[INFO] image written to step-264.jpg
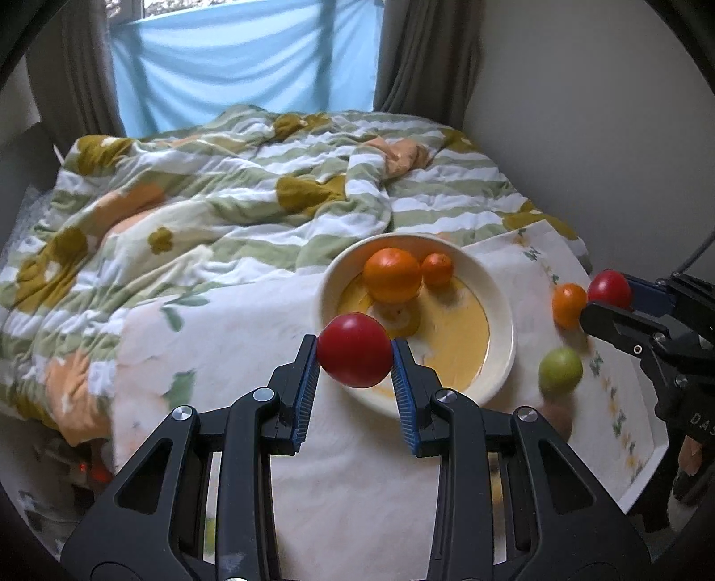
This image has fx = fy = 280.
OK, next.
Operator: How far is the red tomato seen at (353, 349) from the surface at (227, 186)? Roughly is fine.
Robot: Approximately 686 mm
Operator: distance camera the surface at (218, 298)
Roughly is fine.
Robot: Approximately 275 mm
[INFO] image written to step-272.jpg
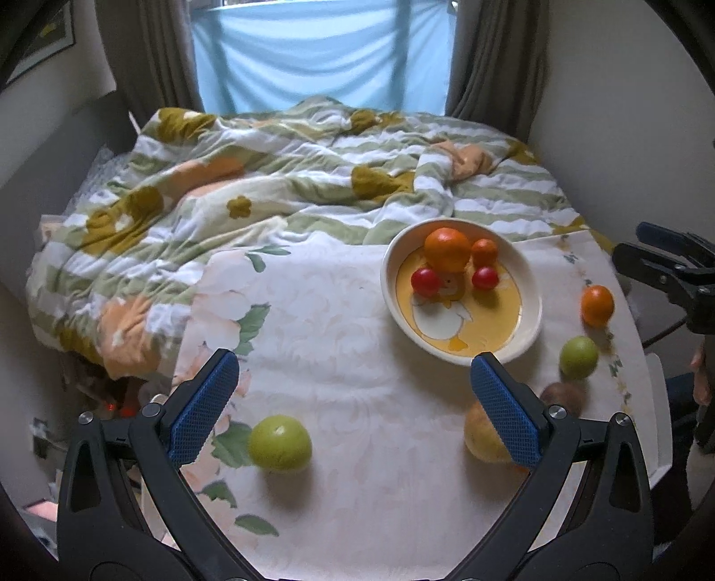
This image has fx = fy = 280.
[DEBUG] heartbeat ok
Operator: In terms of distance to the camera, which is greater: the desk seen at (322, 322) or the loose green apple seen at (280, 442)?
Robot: The desk
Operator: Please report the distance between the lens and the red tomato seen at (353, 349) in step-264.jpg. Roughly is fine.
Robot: Approximately 103 mm
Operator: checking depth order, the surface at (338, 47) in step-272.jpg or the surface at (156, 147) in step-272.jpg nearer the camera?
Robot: The surface at (156, 147) in step-272.jpg
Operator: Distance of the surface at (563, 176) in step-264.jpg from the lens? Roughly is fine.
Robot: Approximately 724 mm
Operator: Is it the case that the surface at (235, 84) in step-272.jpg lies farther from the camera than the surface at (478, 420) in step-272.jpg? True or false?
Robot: True
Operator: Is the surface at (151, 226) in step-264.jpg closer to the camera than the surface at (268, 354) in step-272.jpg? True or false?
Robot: False
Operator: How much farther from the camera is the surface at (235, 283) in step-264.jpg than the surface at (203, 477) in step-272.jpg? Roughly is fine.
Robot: 294 mm
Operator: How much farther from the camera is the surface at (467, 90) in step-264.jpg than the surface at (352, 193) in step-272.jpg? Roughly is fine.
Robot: 360 mm
